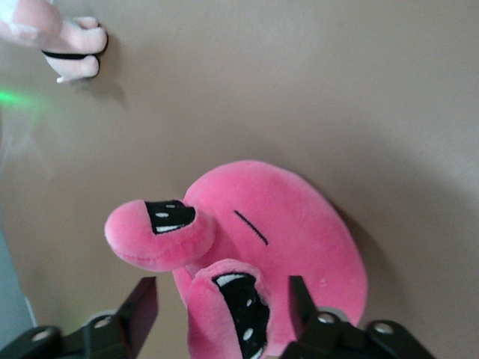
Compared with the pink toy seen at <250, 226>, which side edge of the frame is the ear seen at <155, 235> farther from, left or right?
Right.
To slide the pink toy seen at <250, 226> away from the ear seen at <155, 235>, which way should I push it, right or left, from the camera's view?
Right.
